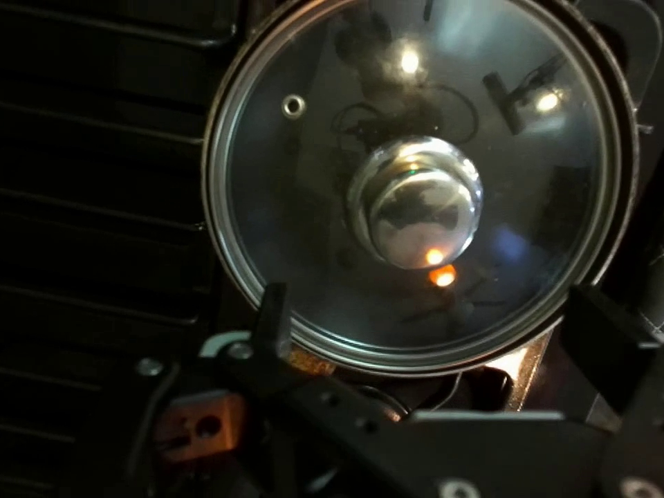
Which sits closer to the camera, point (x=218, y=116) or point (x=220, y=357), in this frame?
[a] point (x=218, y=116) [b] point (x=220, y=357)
[b] point (x=220, y=357)

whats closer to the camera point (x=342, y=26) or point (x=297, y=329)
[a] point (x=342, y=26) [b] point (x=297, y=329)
[a] point (x=342, y=26)

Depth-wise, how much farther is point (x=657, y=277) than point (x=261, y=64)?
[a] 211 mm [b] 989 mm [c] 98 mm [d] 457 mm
[c] 98 mm

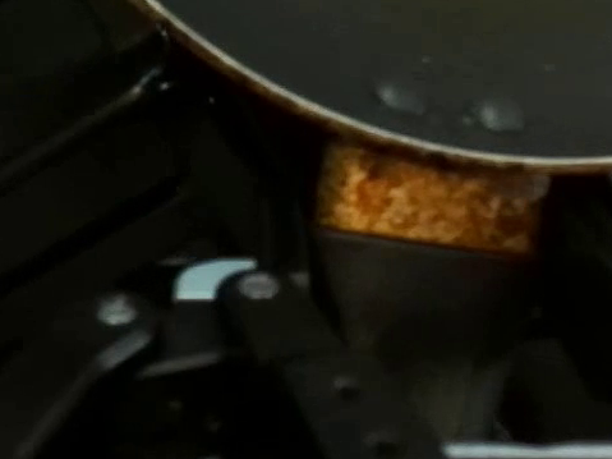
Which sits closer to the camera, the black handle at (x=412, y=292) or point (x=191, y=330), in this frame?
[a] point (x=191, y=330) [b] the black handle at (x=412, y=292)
[a] point (x=191, y=330)

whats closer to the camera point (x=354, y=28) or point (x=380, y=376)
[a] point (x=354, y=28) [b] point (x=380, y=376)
[b] point (x=380, y=376)

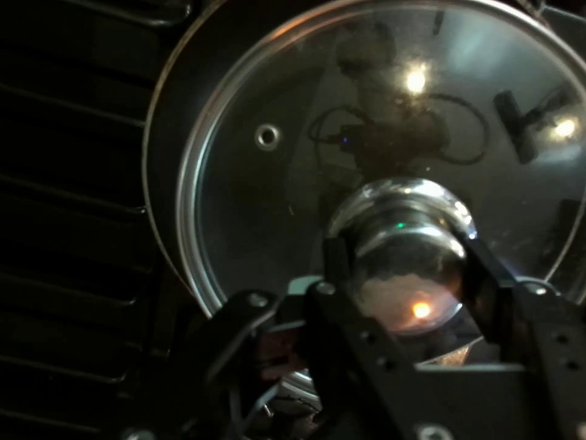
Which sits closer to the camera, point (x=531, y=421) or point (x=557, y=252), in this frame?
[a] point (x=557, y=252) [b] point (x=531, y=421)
[b] point (x=531, y=421)

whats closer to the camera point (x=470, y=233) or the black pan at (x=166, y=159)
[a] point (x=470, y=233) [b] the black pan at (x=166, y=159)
[a] point (x=470, y=233)

